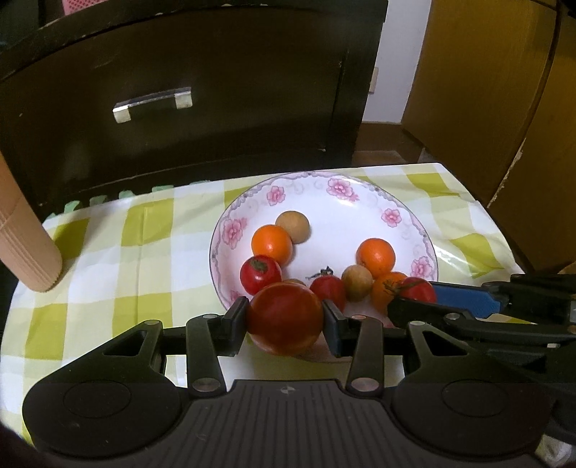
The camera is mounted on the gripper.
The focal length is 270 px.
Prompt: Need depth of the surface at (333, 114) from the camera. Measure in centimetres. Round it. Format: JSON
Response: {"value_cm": 33}

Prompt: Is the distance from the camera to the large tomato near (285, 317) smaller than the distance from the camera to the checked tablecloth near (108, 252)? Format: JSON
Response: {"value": true}

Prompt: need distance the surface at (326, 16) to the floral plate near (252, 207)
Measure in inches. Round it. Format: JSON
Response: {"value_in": 9}

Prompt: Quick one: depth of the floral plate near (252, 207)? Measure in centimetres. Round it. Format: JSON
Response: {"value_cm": 24}

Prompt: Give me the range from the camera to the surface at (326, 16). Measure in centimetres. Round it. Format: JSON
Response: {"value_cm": 22}

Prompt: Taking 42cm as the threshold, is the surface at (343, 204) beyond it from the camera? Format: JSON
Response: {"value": false}

